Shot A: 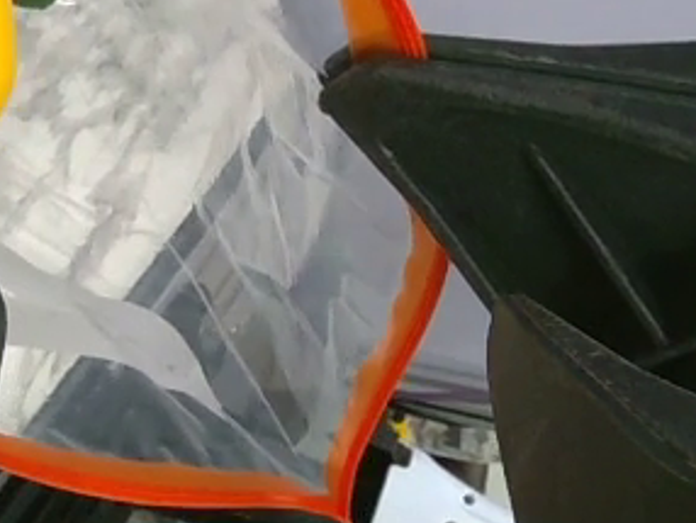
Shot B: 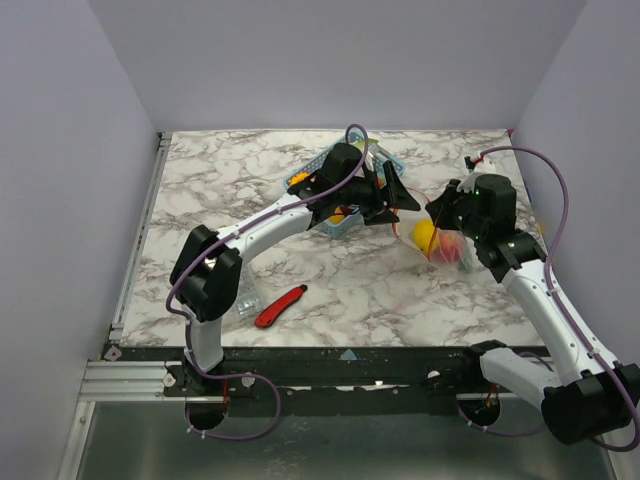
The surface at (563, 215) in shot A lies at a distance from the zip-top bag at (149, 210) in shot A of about 38 centimetres.
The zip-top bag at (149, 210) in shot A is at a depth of 52 centimetres.
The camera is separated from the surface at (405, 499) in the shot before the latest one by 46 centimetres.
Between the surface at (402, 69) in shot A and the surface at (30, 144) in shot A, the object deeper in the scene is the surface at (30, 144) in shot A.
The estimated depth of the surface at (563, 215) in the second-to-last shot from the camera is 18 centimetres.
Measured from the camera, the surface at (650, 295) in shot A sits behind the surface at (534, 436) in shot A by 6 centimetres.
